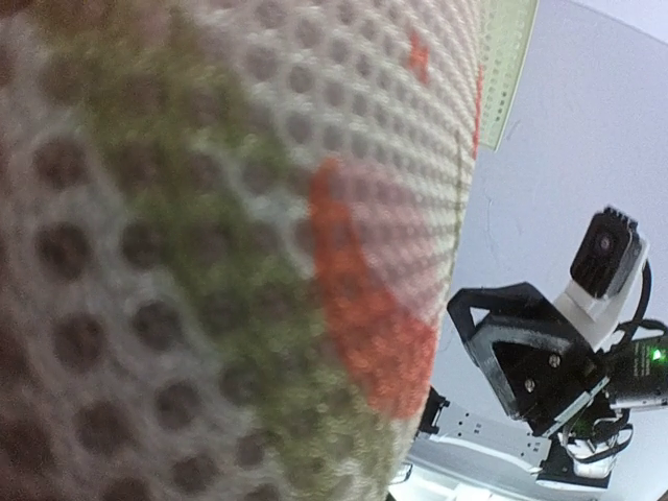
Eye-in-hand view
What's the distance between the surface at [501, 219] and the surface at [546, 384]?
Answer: 18.7 inches
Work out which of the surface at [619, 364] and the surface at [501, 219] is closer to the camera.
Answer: The surface at [619, 364]
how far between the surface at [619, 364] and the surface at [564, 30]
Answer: 24.3 inches
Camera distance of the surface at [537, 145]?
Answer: 21.6 inches
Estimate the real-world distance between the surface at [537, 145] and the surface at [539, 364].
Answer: 20.2 inches
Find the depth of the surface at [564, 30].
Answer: 19.0 inches
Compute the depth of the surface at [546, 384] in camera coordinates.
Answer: 7.1 inches
